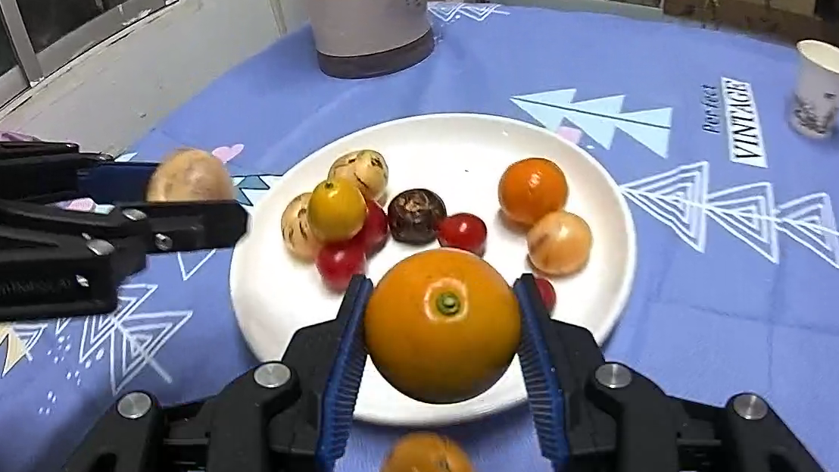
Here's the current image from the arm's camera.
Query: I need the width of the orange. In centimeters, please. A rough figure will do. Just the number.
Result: 4
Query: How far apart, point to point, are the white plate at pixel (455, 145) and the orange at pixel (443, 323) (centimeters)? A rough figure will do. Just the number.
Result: 29
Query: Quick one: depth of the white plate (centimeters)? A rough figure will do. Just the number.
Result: 38
